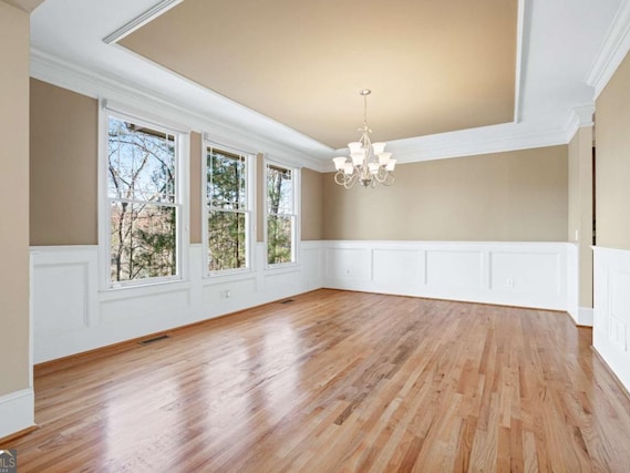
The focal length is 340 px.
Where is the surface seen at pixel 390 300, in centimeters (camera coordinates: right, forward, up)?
(128, 588, -110)

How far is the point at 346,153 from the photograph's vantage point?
254 inches

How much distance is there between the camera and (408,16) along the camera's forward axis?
2448 mm

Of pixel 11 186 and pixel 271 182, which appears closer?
pixel 11 186

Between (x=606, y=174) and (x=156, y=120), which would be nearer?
(x=606, y=174)

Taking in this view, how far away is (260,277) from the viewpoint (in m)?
5.44

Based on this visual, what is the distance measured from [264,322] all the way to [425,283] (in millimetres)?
3184

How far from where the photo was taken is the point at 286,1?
7.45 feet

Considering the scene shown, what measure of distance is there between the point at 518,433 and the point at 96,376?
2961 mm

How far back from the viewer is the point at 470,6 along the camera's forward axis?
7.71ft

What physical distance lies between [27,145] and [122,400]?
5.65 ft

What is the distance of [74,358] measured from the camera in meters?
3.01

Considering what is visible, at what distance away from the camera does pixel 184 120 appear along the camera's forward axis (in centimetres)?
411

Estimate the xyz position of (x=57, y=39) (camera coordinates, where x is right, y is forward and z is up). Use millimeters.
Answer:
(-2072, 2643, 1582)

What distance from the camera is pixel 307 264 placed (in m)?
6.76

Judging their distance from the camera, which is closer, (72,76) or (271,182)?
(72,76)

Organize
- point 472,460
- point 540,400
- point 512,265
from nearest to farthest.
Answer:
1. point 472,460
2. point 540,400
3. point 512,265

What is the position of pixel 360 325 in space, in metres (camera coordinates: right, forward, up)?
(0.56, 4.30, -1.11)

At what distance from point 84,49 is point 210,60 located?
104 centimetres

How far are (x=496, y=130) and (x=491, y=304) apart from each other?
8.86 feet

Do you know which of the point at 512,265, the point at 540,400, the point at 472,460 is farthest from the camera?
the point at 512,265

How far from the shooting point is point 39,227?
283cm

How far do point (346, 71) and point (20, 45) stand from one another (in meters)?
2.46
